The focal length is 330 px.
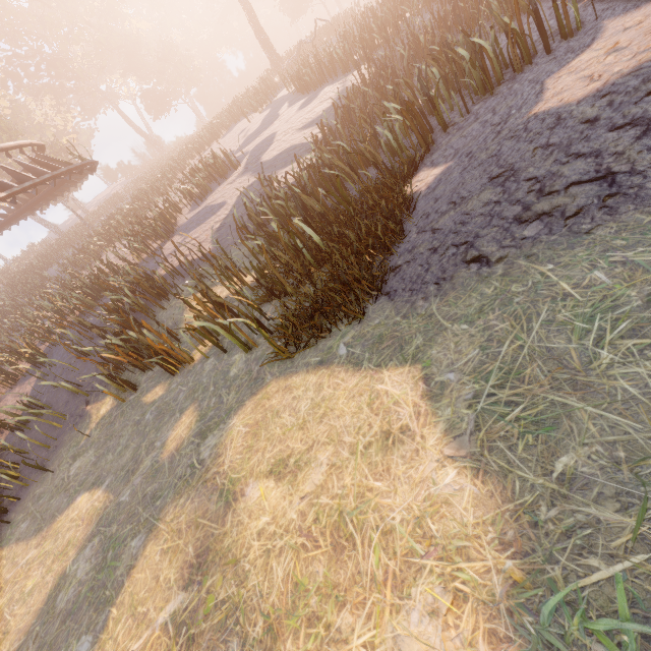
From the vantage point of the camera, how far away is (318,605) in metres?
2.10

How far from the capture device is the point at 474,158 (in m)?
5.07

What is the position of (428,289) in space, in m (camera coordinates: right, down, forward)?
(1.14, -0.40, 3.59)

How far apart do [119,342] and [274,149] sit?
423 inches

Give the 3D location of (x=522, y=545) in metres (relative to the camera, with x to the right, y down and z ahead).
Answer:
(1.01, 1.13, 1.67)

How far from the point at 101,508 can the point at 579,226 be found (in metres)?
7.29

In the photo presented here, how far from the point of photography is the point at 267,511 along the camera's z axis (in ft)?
9.59

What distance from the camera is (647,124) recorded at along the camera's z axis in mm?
3133

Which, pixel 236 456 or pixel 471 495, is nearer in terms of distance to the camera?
pixel 471 495

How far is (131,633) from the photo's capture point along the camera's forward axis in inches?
117

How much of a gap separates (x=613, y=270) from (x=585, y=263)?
0.68 ft

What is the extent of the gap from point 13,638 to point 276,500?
455cm

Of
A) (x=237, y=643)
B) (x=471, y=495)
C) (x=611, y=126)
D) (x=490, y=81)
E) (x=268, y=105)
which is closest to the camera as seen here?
(x=471, y=495)

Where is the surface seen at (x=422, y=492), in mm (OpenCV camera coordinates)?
(645, 1111, 2162)

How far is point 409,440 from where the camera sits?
8.15ft

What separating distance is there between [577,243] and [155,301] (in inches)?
381

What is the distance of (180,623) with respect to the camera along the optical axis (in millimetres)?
2703

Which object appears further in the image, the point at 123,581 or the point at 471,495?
the point at 123,581

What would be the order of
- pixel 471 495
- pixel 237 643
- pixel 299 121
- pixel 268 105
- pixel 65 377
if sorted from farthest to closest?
pixel 268 105 > pixel 299 121 > pixel 65 377 > pixel 237 643 > pixel 471 495

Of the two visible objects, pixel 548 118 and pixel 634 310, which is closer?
pixel 634 310

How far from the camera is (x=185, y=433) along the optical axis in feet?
16.6

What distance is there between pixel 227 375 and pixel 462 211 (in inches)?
172

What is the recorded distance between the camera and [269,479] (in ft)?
10.4
